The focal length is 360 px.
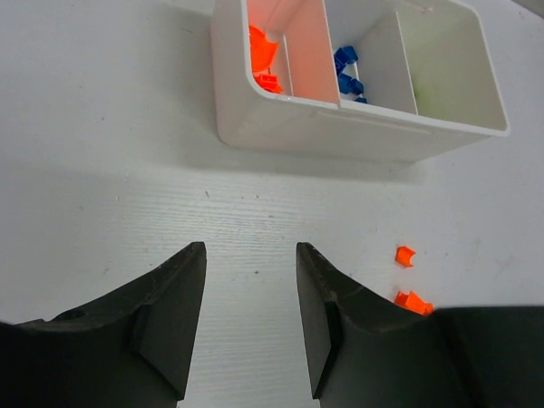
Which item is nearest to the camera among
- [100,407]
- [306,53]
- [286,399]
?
[100,407]

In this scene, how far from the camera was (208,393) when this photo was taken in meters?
0.24

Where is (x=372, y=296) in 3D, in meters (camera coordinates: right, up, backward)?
(0.025, -0.023, -0.089)

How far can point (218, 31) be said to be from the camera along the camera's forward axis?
286 mm

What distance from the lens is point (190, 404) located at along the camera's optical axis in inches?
9.22

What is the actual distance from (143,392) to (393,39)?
1.179 feet

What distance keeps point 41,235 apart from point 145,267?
6.7cm

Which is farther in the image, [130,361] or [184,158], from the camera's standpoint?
[184,158]

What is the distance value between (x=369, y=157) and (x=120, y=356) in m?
0.33

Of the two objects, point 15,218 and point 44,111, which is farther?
point 44,111

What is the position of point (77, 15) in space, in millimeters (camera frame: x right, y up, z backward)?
(-148, 143, -269)

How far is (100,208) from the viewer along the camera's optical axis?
24.1cm

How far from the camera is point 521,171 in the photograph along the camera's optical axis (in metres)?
0.50

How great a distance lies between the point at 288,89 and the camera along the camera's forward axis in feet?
1.10

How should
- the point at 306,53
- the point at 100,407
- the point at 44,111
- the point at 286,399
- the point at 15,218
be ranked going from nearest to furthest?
the point at 100,407, the point at 15,218, the point at 44,111, the point at 286,399, the point at 306,53

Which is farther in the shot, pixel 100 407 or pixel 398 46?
pixel 398 46

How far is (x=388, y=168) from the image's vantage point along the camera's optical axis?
37.9cm

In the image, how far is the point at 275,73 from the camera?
13.22 inches

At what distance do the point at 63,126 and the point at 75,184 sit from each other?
0.140 feet

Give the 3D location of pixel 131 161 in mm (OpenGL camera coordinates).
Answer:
(-103, 31, -259)

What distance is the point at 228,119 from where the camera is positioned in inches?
10.55

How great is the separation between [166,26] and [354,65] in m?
0.20

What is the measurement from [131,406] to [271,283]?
0.706 feet
